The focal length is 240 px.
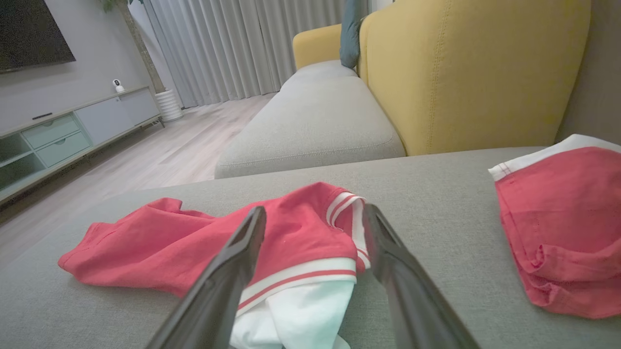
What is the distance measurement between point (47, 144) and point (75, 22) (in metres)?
1.472

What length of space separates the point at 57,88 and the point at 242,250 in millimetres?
3160

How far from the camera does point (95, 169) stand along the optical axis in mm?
2021

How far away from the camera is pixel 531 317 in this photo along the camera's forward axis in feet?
0.599

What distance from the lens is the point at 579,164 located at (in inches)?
8.28

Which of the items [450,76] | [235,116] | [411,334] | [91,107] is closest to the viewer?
[411,334]

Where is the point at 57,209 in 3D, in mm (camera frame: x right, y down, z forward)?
(-1630, 102, 1469)

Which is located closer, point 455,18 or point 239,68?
point 455,18

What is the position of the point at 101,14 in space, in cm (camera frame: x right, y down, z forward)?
(-230.1, -197.3, 246.4)

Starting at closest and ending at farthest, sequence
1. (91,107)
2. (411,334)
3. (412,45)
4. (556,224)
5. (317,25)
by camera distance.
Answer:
(411,334)
(556,224)
(412,45)
(91,107)
(317,25)

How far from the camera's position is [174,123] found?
3056 millimetres

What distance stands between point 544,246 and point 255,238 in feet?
0.787

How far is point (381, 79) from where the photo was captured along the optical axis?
0.952 m

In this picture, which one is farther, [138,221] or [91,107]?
[91,107]

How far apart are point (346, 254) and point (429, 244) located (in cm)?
11.8

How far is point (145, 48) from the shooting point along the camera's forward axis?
289.4 cm

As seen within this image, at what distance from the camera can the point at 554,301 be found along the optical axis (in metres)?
0.174

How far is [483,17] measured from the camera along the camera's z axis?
1.336 feet

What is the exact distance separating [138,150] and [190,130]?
0.533 m

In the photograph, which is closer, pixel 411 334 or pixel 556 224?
pixel 411 334

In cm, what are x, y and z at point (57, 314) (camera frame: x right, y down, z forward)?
(-31.3, 14.9, 27.5)

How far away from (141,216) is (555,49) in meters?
0.743

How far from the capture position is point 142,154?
6.965 ft
